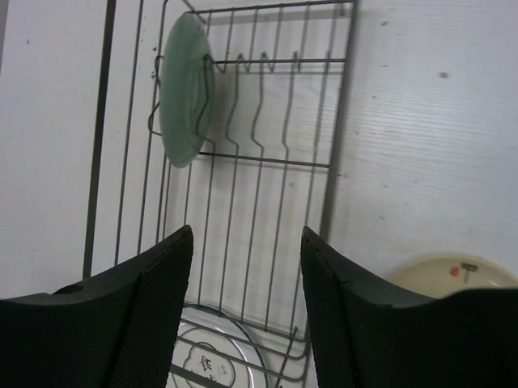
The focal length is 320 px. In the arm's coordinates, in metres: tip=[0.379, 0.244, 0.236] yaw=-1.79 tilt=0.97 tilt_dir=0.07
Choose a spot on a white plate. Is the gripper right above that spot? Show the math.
White plate: pixel (198, 360)
Spot straight below the gripper: (330, 218)
Gap right in the image ≈ -0.174 m
Gap up in the image ≈ -0.193 m
Image right, in the arm's axes = (cos(yaw), sin(yaw)) = (cos(-1.79), sin(-1.79)) = (-0.217, -0.976)
Image up, in the arm's axes = (-sin(yaw), cos(yaw)) = (0.976, -0.217)
Move = gap right · image right + gap up · image up = -0.174 · (-0.217, -0.976) + (-0.193) · (0.976, -0.217) = (-0.151, 0.212) m
Target = tip + move = (0.379, 0.244) + (-0.151, 0.212) = (0.228, 0.456) m
Distance to move = √((-0.151)² + 0.212²) = 0.260 m
Lined up (within 0.02 m)? 0.260 ≥ 0.02, so no
